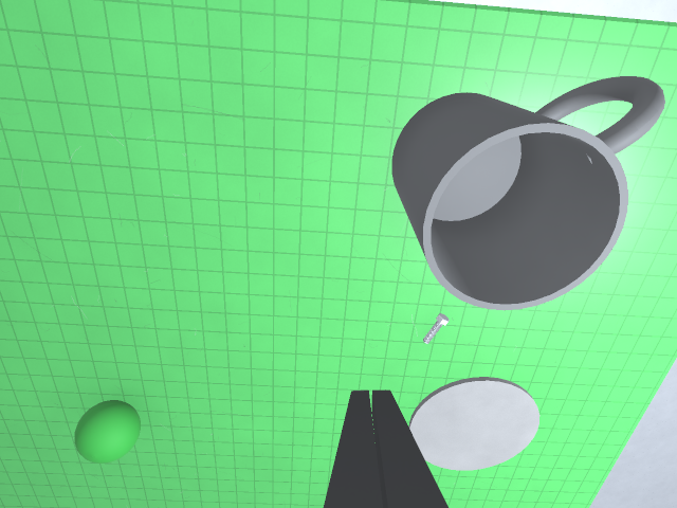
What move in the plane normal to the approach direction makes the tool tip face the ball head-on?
Left by 16.7 centimeters, then down by 15.0 centimeters

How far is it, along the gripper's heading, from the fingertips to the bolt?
About 14.4 centimeters

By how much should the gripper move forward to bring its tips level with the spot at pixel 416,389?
About 15.0 centimeters

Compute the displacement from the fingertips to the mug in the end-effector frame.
Right by 9.5 centimeters, then up by 1.7 centimeters, then forward by 13.5 centimeters

